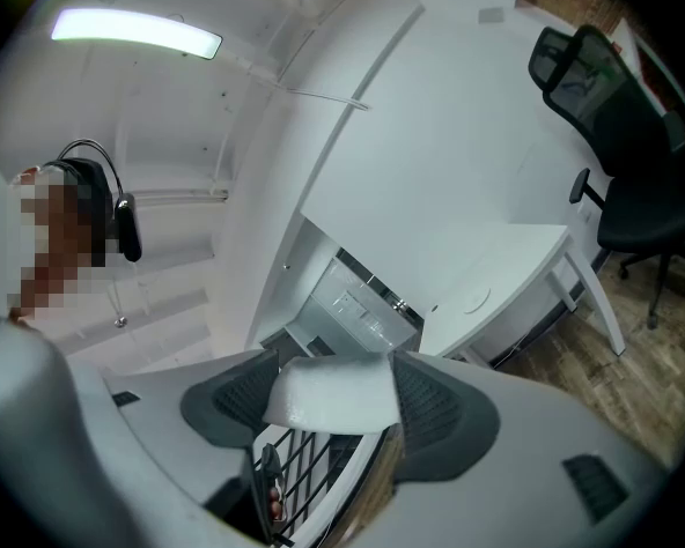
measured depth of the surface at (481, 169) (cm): 84
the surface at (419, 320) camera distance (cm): 366
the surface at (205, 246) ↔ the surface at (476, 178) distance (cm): 371
